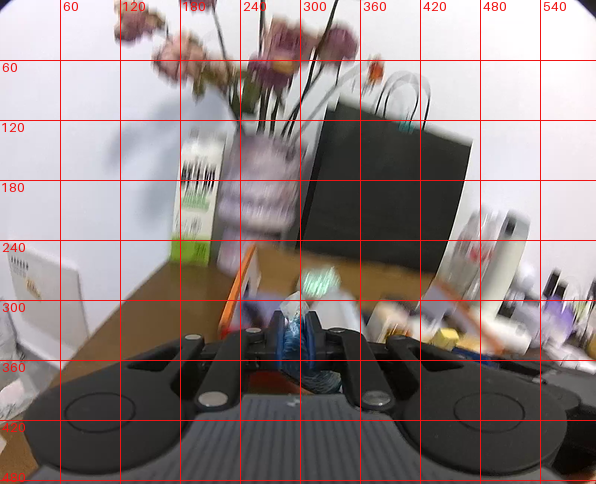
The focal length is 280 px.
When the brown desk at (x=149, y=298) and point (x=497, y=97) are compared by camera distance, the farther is point (x=497, y=97).
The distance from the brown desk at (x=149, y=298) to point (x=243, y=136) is 0.279 m.
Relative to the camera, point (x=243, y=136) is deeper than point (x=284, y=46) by 0.127 m.
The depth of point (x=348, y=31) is 0.294 m.
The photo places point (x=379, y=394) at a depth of 0.061 m.
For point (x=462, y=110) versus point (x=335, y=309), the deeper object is point (x=462, y=110).
